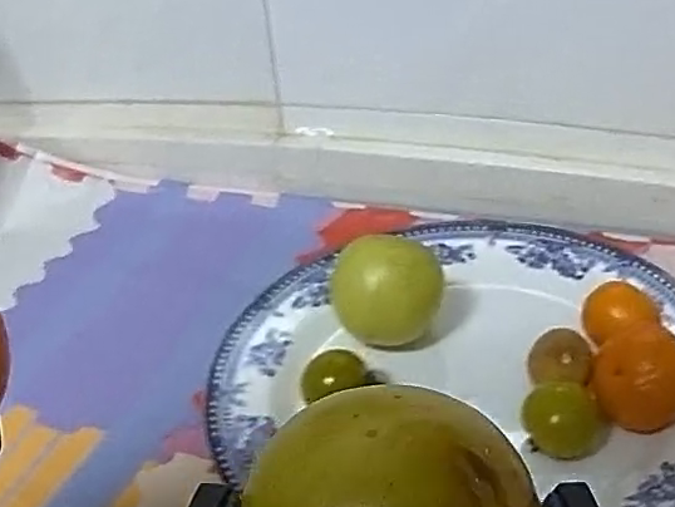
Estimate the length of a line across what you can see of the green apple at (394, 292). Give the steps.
Actual size ~ 4.9 cm
Endpoints: (330, 278), (443, 304)
Size in the image = sqrt((443 - 330)**2 + (304 - 278)**2) = 116 px
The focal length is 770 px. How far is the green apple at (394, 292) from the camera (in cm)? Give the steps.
Distance from the camera = focal length * actual size / size in the image = 770 * 4.9 / 116 = 32.5 cm
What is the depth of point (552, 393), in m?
0.28
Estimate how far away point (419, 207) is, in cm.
42.3
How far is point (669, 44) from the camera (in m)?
0.34
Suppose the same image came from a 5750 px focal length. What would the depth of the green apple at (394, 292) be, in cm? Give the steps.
Distance from the camera = focal length * actual size / size in the image = 5750 * 4.9 / 116 = 242.9 cm
